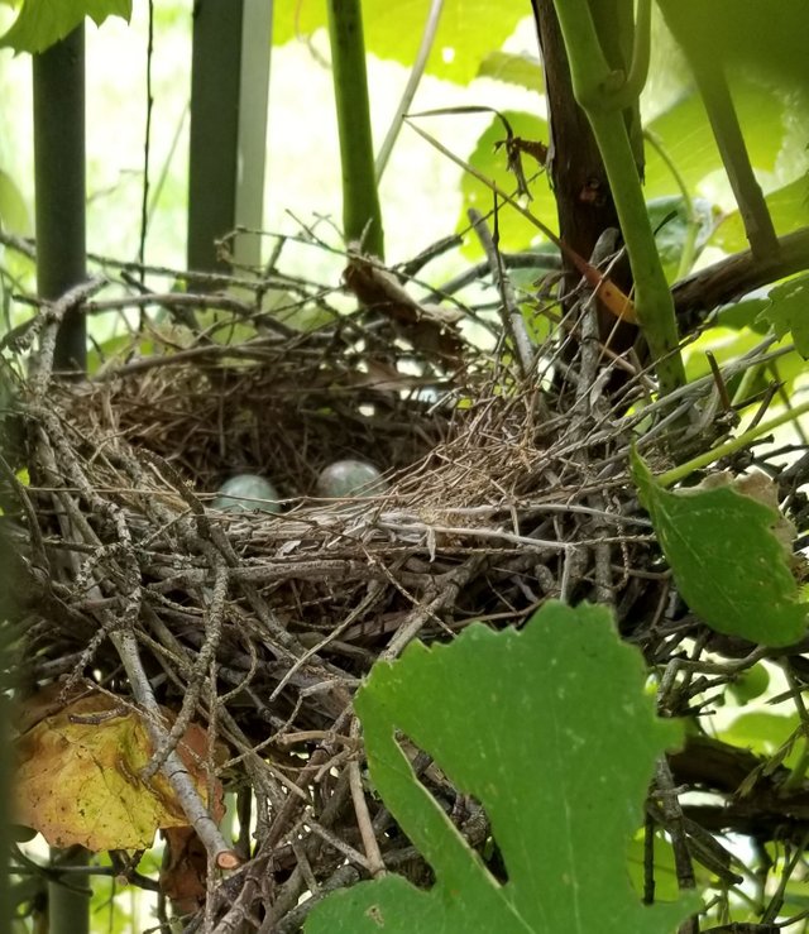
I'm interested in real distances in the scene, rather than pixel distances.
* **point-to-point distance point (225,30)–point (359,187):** 0.109 m
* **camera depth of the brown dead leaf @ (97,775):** 0.401 m
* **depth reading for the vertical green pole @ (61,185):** 0.543 m
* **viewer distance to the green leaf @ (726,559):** 0.356 m
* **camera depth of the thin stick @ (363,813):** 0.355 m
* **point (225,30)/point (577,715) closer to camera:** Point (577,715)
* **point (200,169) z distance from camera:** 0.638 m
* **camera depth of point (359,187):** 0.567 m
